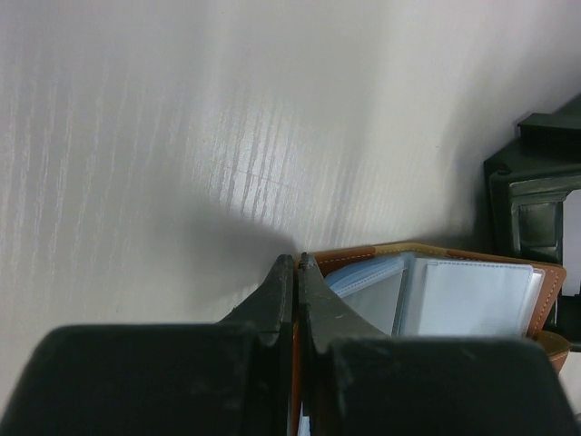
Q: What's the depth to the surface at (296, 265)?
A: 135 millimeters
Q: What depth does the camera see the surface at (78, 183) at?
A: 106 millimeters
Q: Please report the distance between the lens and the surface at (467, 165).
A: 186 millimeters
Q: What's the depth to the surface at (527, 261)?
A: 174 millimeters
